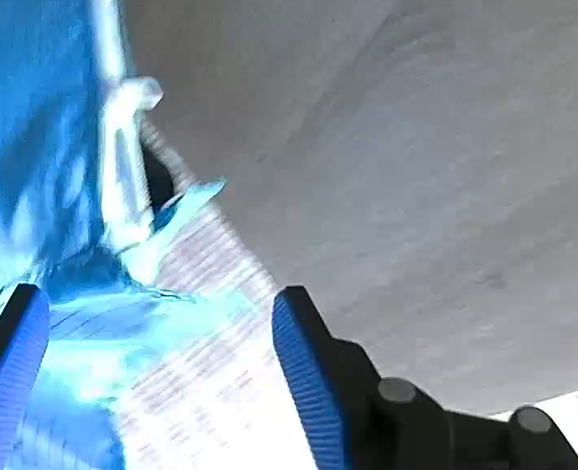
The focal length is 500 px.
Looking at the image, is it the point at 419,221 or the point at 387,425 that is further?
the point at 419,221

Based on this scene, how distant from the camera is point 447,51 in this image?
21.1cm

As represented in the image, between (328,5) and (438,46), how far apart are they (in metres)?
0.062

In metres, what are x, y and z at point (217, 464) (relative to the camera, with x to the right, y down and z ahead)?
(-0.038, 0.149, 0.298)

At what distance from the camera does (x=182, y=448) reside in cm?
29.4

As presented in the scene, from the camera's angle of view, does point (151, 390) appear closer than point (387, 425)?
No

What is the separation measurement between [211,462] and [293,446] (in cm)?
5.6

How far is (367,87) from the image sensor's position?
249 mm

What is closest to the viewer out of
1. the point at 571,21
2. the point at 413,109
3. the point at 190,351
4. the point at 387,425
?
the point at 387,425

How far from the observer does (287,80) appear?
0.277 m

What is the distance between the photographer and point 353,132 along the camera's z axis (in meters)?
0.269

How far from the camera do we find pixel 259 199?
343 millimetres

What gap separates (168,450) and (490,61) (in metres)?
0.280

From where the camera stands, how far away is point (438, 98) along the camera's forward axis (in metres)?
0.228

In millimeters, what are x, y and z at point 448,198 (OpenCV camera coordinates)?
(84, -17, 252)

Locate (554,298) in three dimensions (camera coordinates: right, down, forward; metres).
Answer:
(0.142, 0.037, 0.238)

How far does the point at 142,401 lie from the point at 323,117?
0.203 metres

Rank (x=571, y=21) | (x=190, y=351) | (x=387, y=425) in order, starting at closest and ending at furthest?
(x=387, y=425) → (x=571, y=21) → (x=190, y=351)

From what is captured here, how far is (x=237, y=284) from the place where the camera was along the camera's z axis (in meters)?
0.337

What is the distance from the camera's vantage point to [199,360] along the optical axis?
0.314 metres

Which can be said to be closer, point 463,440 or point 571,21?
point 463,440

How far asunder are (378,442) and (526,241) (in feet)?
0.620

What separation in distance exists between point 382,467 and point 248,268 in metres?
0.273
